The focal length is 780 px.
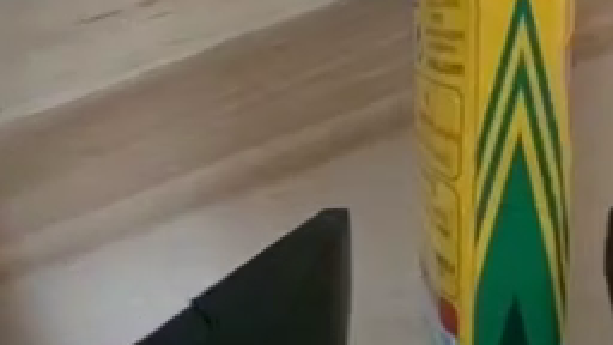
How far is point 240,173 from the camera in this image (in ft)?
0.438

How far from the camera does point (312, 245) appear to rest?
9.2 cm

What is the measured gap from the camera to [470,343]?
89 millimetres

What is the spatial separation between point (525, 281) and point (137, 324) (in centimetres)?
8.0

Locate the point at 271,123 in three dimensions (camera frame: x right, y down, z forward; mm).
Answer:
(-5, -8, 130)

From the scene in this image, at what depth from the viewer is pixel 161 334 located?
0.072 metres

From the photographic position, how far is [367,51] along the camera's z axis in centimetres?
12.4

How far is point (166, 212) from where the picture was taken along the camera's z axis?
0.138 metres

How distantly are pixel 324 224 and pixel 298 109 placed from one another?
3.4 cm

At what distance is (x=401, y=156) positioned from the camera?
0.126 m

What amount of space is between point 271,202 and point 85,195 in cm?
3.3

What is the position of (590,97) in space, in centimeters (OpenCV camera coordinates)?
(4.4, -1.2, 11.7)

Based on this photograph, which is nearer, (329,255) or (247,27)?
(329,255)

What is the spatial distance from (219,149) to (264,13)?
0.024 metres

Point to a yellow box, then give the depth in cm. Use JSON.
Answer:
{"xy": [494, 94], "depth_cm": 8.4}

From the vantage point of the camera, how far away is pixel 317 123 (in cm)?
12.8
